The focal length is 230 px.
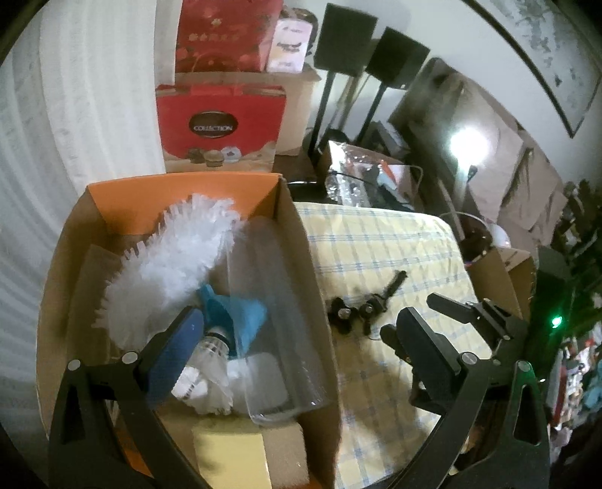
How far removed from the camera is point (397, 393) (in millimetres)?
219

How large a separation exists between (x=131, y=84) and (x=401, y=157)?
0.915m

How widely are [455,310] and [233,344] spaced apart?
0.218m

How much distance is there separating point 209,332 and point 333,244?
0.653ft

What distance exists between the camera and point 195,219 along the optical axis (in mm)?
213

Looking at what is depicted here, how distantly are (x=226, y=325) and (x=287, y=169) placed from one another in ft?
1.821

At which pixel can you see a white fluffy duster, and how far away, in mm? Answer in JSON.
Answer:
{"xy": [169, 263], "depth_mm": 186}

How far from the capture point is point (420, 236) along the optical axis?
0.375 m

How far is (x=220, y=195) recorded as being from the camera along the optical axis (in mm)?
234

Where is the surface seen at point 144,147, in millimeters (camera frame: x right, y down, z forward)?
(-290, -176, 338)

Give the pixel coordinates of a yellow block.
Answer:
(229, 454)

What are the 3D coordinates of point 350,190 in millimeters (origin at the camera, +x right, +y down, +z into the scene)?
(143, -142, 618)

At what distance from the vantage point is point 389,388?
0.222 metres

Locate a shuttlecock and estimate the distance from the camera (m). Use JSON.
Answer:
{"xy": [211, 361], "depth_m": 0.155}

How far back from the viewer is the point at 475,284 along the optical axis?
386 mm

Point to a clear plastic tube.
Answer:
(278, 319)

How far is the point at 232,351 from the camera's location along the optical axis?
0.190 m

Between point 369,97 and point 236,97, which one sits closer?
point 236,97

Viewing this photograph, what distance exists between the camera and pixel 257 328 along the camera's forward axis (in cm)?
19.9

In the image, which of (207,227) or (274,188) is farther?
(274,188)

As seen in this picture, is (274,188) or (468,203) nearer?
(274,188)
